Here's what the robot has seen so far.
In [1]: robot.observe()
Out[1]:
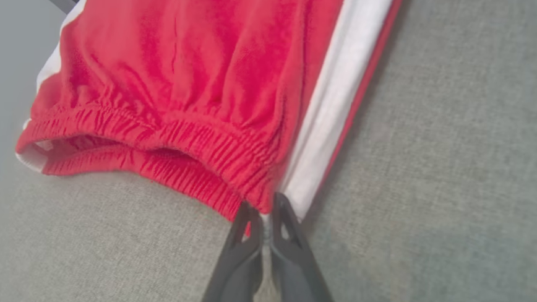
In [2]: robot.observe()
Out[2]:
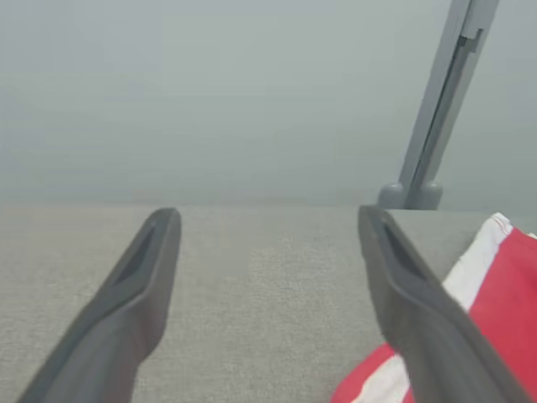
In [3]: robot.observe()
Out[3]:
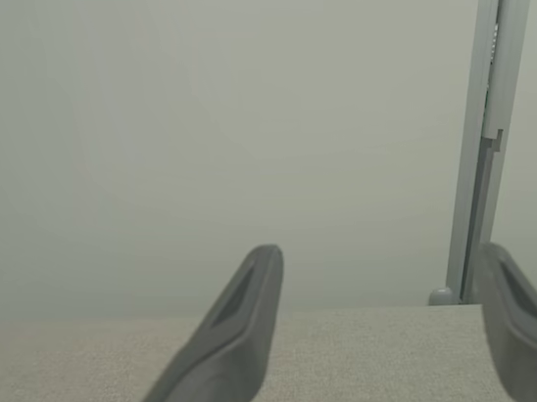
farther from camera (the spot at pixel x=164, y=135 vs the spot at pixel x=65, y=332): The spot at pixel x=164, y=135.
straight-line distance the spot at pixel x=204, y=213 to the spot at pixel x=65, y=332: 0.282 m.
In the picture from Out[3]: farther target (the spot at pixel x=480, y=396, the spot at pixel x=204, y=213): The spot at pixel x=204, y=213.
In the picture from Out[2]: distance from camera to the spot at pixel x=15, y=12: 0.537 m.
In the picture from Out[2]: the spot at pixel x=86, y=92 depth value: 0.598 m.
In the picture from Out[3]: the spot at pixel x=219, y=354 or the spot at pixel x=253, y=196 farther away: The spot at pixel x=253, y=196.
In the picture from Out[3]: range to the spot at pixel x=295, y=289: 0.719 m.
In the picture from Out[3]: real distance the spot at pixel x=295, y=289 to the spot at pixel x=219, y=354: 0.654 m.
